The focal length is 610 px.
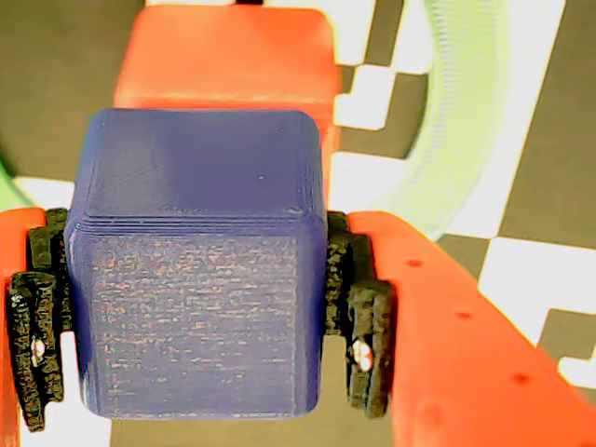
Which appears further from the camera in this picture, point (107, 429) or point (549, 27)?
point (107, 429)

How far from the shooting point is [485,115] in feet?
0.25

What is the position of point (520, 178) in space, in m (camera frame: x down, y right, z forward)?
(-0.005, 0.026, 0.079)

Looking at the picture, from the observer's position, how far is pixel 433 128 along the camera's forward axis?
76mm

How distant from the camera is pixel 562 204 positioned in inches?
3.18

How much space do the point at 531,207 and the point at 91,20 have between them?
0.06 metres

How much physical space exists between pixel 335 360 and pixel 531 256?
0.108ft

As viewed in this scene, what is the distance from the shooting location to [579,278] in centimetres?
8.6

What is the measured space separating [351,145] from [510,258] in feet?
0.09

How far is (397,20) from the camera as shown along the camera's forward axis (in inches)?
2.79

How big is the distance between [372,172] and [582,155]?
0.090 ft

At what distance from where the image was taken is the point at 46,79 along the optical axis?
0.07m

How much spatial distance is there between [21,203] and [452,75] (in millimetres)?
60

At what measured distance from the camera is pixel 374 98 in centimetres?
7.5

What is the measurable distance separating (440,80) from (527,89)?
11mm

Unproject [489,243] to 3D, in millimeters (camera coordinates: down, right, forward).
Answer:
(3, 23, 83)

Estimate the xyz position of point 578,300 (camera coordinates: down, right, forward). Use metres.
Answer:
(0.012, 0.038, 0.087)

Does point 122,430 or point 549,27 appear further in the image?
point 122,430

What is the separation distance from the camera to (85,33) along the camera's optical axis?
7.2 centimetres

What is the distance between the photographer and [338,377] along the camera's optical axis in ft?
0.31
